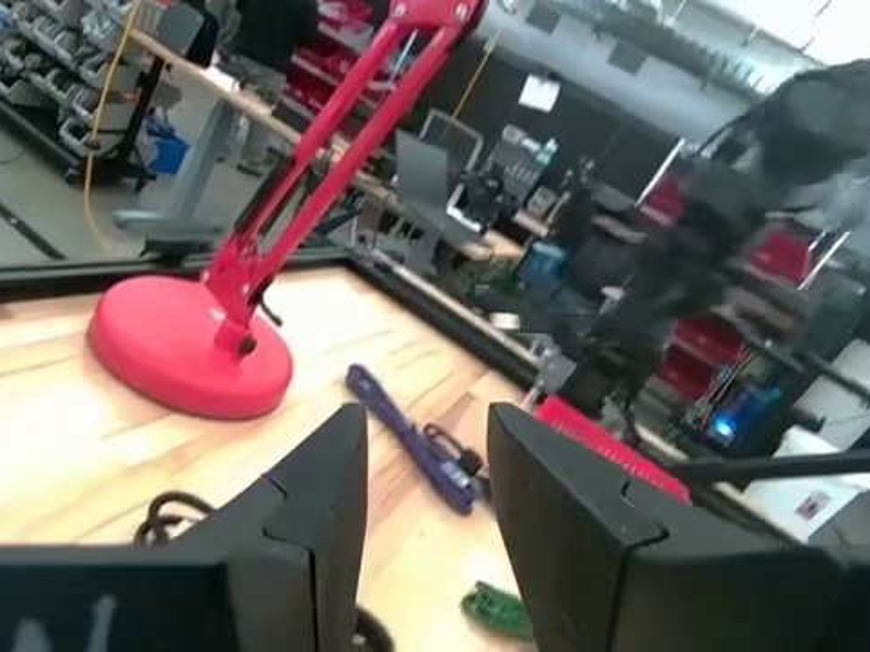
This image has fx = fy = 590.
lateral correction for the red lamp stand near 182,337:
Left.
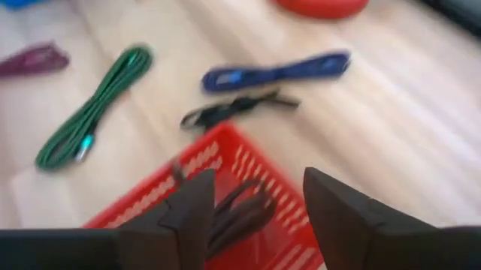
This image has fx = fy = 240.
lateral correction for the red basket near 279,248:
Right.
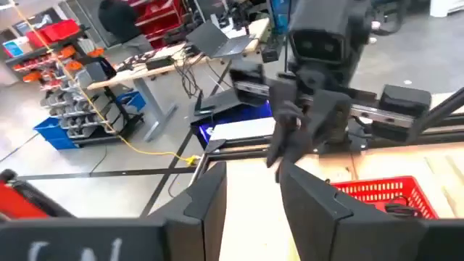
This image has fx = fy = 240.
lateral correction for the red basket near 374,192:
Right.
